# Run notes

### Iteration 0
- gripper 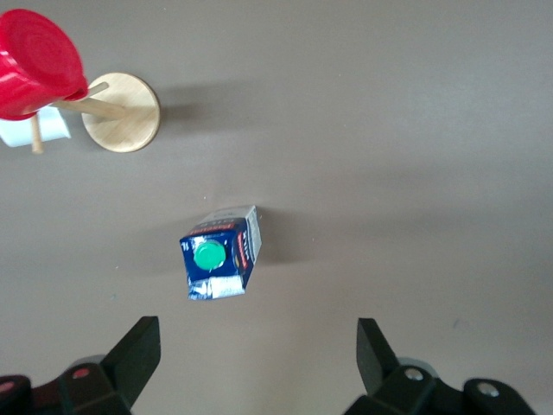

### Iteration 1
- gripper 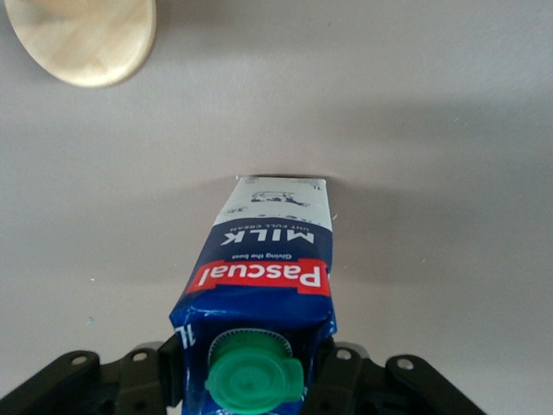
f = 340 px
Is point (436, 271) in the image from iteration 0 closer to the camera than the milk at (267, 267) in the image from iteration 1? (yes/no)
No.

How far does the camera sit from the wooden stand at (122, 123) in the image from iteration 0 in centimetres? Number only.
54.2

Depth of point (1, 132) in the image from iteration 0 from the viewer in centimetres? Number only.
39.1

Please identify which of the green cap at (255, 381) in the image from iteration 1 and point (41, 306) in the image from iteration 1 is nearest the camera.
green cap at (255, 381) in the image from iteration 1

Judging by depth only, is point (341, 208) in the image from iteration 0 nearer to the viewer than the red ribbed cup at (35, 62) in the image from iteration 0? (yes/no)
No.

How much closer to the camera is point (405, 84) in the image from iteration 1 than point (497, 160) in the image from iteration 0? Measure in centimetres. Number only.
27.2

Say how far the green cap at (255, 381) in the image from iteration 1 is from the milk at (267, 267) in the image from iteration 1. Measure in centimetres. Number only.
4.3

